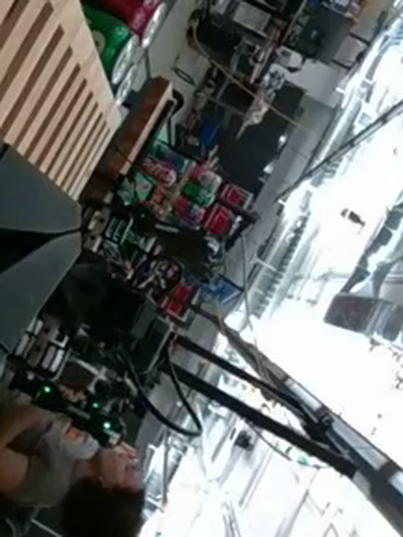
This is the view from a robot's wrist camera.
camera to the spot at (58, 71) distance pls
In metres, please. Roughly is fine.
The spot at (58, 71) sits about 0.3 meters away.
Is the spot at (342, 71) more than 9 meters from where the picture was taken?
No.
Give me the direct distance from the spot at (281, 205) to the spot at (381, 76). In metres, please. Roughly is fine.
Somewhere around 1.5 meters.
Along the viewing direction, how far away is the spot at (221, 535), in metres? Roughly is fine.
That's 5.2 meters.
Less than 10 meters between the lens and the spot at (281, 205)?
Yes.
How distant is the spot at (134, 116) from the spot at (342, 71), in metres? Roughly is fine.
That's roughly 4.2 meters.
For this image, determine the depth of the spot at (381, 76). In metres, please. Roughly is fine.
Depth: 5.3 meters.
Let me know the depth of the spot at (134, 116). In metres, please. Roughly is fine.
Its depth is about 1.8 meters.
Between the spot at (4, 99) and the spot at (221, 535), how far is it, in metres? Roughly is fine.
~5.4 meters
